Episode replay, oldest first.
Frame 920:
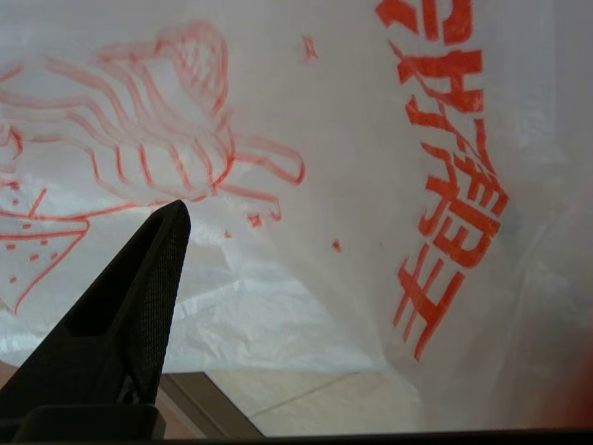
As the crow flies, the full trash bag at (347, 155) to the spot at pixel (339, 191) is 2.2 cm.
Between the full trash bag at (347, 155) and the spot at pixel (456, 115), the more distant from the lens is the full trash bag at (347, 155).
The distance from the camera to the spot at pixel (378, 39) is 19.0 cm.
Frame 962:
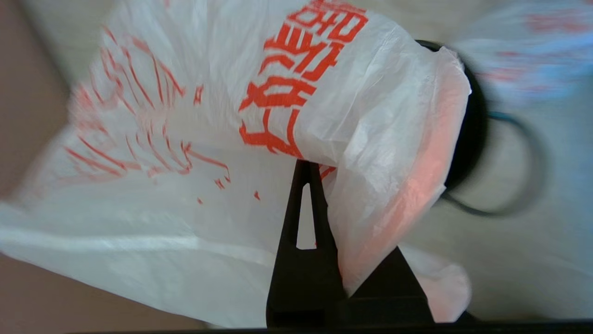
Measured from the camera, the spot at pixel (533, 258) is 73.7 cm away.
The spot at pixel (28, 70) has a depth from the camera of 60.7 cm.
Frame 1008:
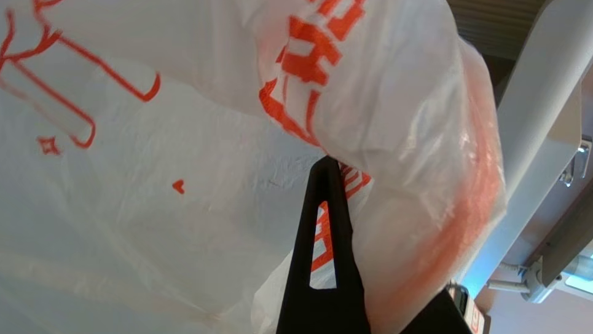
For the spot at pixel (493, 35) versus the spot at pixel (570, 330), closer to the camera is the spot at pixel (493, 35).
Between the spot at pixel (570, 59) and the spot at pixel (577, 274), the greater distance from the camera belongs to the spot at pixel (577, 274).
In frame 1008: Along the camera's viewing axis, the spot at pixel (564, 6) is 40.3 cm out.
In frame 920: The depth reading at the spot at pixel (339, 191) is 23.3 cm.
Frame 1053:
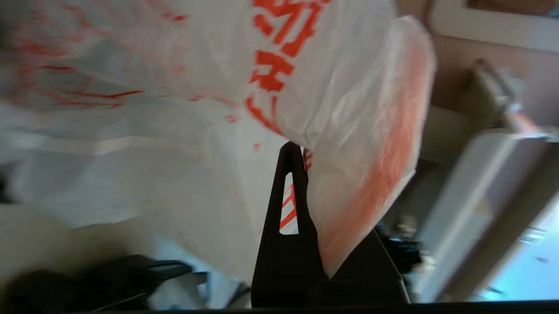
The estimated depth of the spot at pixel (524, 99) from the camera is 80.7 cm.
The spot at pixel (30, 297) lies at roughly 48.2 cm from the camera.
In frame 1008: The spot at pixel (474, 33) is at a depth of 56.3 cm.
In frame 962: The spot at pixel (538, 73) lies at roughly 63.9 cm from the camera.
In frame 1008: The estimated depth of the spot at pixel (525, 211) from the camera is 61.5 cm.
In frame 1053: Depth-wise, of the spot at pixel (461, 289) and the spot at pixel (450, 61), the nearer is the spot at pixel (450, 61).
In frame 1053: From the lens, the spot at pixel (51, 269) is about 54.7 cm away.
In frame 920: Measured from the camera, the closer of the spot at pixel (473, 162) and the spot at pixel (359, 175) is the spot at pixel (473, 162).
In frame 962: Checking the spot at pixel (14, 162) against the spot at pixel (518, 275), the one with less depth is the spot at pixel (14, 162).
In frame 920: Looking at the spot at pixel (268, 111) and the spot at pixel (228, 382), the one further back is the spot at pixel (228, 382).
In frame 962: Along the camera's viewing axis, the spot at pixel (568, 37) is 56.9 cm out.
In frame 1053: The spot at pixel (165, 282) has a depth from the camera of 54.8 cm.
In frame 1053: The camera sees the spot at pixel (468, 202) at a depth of 61.0 cm.
